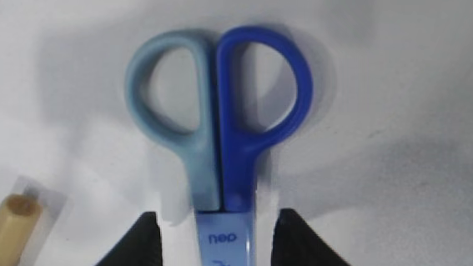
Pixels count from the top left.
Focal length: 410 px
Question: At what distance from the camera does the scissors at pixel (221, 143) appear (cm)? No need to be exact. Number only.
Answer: 12

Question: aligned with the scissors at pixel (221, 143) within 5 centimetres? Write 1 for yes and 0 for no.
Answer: 1

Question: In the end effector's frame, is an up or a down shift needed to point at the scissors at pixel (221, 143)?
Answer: up

